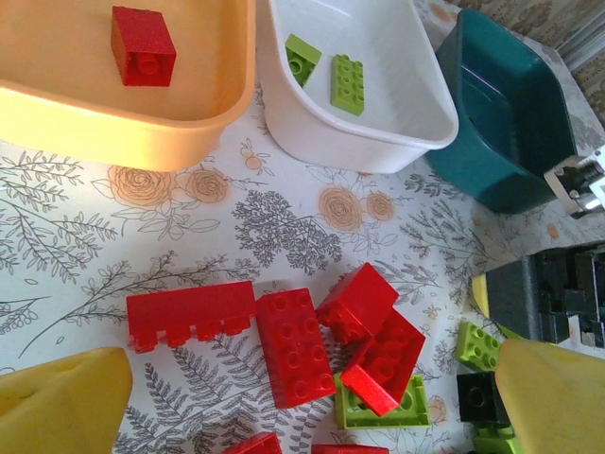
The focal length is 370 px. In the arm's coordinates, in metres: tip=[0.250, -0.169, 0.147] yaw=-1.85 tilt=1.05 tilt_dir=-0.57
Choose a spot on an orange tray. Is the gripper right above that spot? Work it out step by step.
Orange tray: pixel (57, 108)
Where the gripper would land: (202, 403)
Gap right in the image ≈ -0.095 m
Gap up in the image ≈ 0.113 m
Image right, in the arm's axes = (cos(yaw), sin(yaw)) = (cos(-1.85), sin(-1.85)) = (-0.276, -0.961)
Image up, in the arm's axes = (-sin(yaw), cos(yaw)) = (0.961, -0.276)
Move = gap right × image right + gap up × image up = -0.095 × (-0.276, -0.961) + 0.113 × (0.961, -0.276) = (0.135, 0.060) m
Target = tip + move = (0.250, -0.169) + (0.135, 0.060) = (0.385, -0.109) m
Distance to move = √(0.135² + 0.060²) = 0.148 m
Lined up (within 0.02 m)? 0.148 ≥ 0.02, so no
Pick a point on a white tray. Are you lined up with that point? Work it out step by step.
White tray: pixel (378, 146)
Where the gripper would land: (202, 403)
Gap right in the image ≈ 0.096 m
Gap up in the image ≈ 0.172 m
Image right, in the arm's axes = (cos(yaw), sin(yaw)) = (cos(-1.85), sin(-1.85)) = (-0.276, -0.961)
Image up, in the arm's axes = (-sin(yaw), cos(yaw)) = (0.961, -0.276)
Move = gap right × image right + gap up × image up = 0.096 × (-0.276, -0.961) + 0.172 × (0.961, -0.276) = (0.139, -0.140) m
Target = tip + move = (0.250, -0.169) + (0.139, -0.140) = (0.389, -0.309) m
Distance to move = √(0.139² + (-0.140)²) = 0.197 m
Lined up (within 0.02 m)? 0.197 ≥ 0.02, so no
